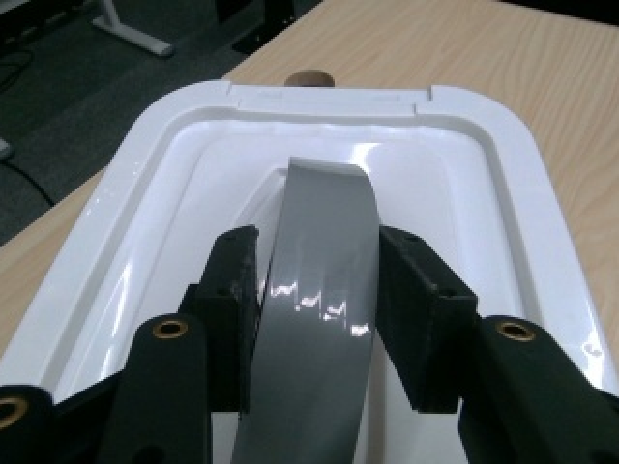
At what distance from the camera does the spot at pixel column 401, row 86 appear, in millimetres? Maybe 414 millimetres.
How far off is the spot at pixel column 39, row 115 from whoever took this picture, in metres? I'd estimate 1.492 metres.
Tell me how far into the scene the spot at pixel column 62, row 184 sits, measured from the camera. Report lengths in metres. The spot at pixel column 62, row 184 sits about 1.274 metres away.
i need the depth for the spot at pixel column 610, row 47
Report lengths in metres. I'd say 0.443 metres.
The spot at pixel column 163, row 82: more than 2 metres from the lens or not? no
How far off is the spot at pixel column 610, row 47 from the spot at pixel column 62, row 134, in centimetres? approx 153.3 centimetres
